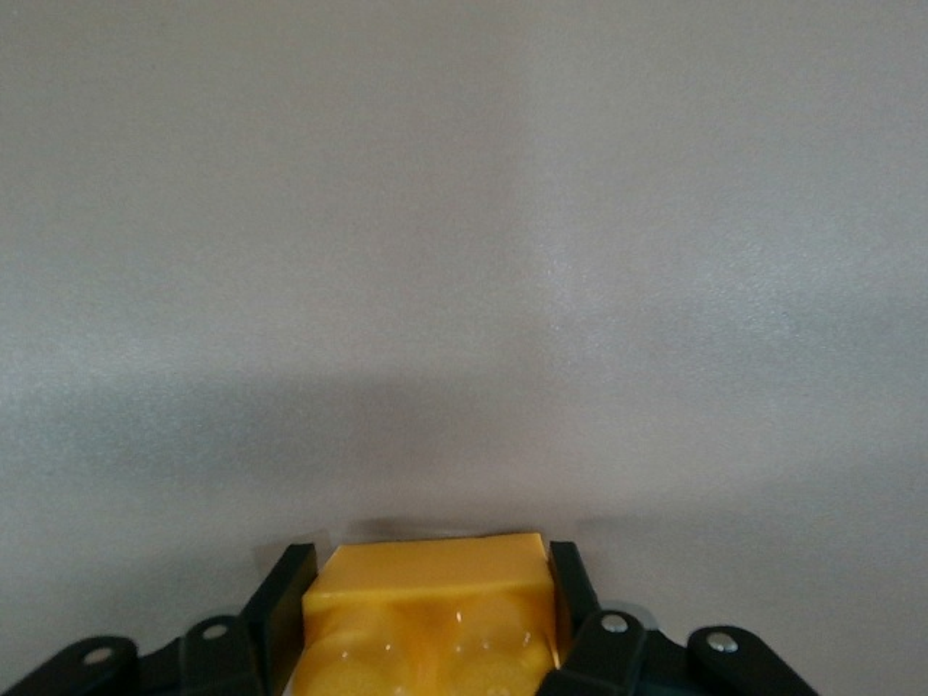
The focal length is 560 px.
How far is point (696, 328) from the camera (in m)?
0.176
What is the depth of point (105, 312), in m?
0.172
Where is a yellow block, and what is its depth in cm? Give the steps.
Pixel: (445, 616)
Edge pixels: (305, 614), (554, 614)
Apparent span = 554 - 305 = 249 px
True span ≈ 6.1 cm
Distance = focal length × true span / apparent span = 560 × 6.1 / 249 = 13.7 cm
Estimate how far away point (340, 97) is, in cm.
17.5
